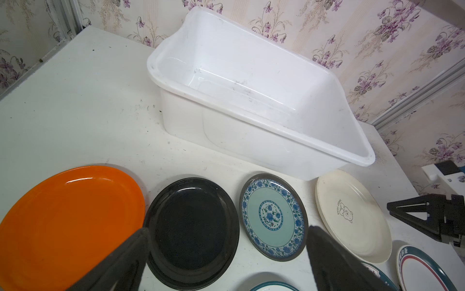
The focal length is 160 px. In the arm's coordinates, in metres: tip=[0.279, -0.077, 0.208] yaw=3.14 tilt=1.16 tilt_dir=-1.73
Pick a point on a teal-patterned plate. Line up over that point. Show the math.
Teal-patterned plate: pixel (275, 221)
Spot straight below the gripper: (187, 262)
Error right in the image ≈ 0.161 m
Error up in the image ≈ 0.065 m
Image right, in the arm's axes = (cos(yaw), sin(yaw)) = (cos(3.14), sin(3.14)) = (-1.000, 0.002)
Image up, in the arm's axes = (-sin(yaw), cos(yaw)) = (-0.002, -1.000)
Move = error right * image right + error up * image up = 0.161 * (-1.000, 0.002) + 0.065 * (-0.002, -1.000) = (-0.161, -0.065) m
New position = tip + move = (0.279, -0.077) + (-0.161, -0.065) = (0.118, -0.142) m
Distance to move = sqrt((-0.161)^2 + (-0.065)^2) = 0.174 m
Lined up before the move (within 0.02 m)? 0.174 >= 0.02, so no
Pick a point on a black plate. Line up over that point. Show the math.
Black plate: pixel (191, 221)
Spot straight below the gripper: (187, 262)
Error right in the image ≈ -0.002 m
Error up in the image ≈ 0.052 m
Image right, in the arm's axes = (cos(yaw), sin(yaw)) = (cos(3.14), sin(3.14)) = (-1.000, 0.002)
Image up, in the arm's axes = (-sin(yaw), cos(yaw)) = (-0.002, -1.000)
Move = error right * image right + error up * image up = -0.002 * (-1.000, 0.002) + 0.052 * (-0.002, -1.000) = (0.002, -0.052) m
New position = tip + move = (0.279, -0.077) + (0.002, -0.052) = (0.281, -0.129) m
Distance to move = sqrt(0.002^2 + (-0.052)^2) = 0.052 m
Lined up before the move (within 0.02 m)? 0.052 >= 0.02, so no
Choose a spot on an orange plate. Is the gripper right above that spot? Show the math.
Orange plate: pixel (80, 213)
Spot straight below the gripper: (187, 262)
Error right in the image ≈ -0.151 m
Error up in the image ≈ 0.048 m
Image right, in the arm's axes = (cos(yaw), sin(yaw)) = (cos(3.14), sin(3.14)) = (-1.000, 0.002)
Image up, in the arm's axes = (-sin(yaw), cos(yaw)) = (-0.002, -1.000)
Move = error right * image right + error up * image up = -0.151 * (-1.000, 0.002) + 0.048 * (-0.002, -1.000) = (0.151, -0.048) m
New position = tip + move = (0.279, -0.077) + (0.151, -0.048) = (0.430, -0.125) m
Distance to move = sqrt(0.151^2 + (-0.048)^2) = 0.158 m
Lined up (within 0.02 m)? 0.158 >= 0.02, so no
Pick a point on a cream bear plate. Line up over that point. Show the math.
Cream bear plate: pixel (352, 216)
Spot straight below the gripper: (187, 262)
Error right in the image ≈ 0.391 m
Error up in the image ≈ 0.095 m
Image right, in the arm's axes = (cos(yaw), sin(yaw)) = (cos(3.14), sin(3.14)) = (-1.000, 0.002)
Image up, in the arm's axes = (-sin(yaw), cos(yaw)) = (-0.002, -1.000)
Move = error right * image right + error up * image up = 0.391 * (-1.000, 0.002) + 0.095 * (-0.002, -1.000) = (-0.391, -0.094) m
New position = tip + move = (0.279, -0.077) + (-0.391, -0.094) = (-0.112, -0.171) m
Distance to move = sqrt((-0.391)^2 + (-0.094)^2) = 0.402 m
Lined up before the move (within 0.02 m)? 0.402 >= 0.02, so no
